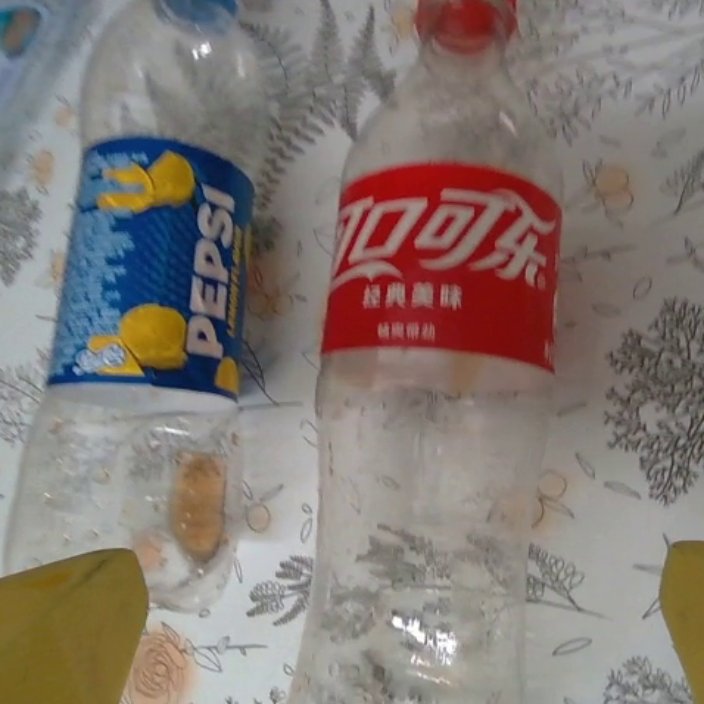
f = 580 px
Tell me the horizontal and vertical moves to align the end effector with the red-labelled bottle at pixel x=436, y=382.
0.8 centimeters right; 1.1 centimeters up.

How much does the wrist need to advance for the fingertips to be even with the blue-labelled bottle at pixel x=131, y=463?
About 11.1 centimeters.

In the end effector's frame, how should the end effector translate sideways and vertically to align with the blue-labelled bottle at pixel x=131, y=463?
10.1 centimeters left; 5.9 centimeters down.

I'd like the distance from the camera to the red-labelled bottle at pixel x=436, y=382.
About 12.9 centimeters.

